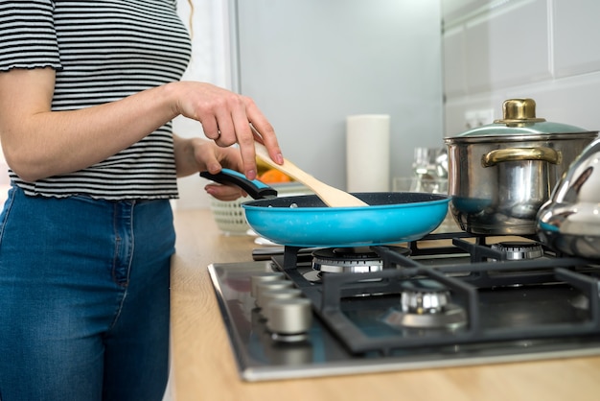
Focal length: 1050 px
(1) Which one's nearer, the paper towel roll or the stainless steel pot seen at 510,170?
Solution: Comparing the paper towel roll and the stainless steel pot seen at 510,170, the smaller distance from the camera belongs to the stainless steel pot.
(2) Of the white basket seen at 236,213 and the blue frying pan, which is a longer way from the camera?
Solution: Of the white basket seen at 236,213 and the blue frying pan, the more remote from the camera is the white basket.
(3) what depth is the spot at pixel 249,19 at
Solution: The photo places the spot at pixel 249,19 at a depth of 2.34 m.
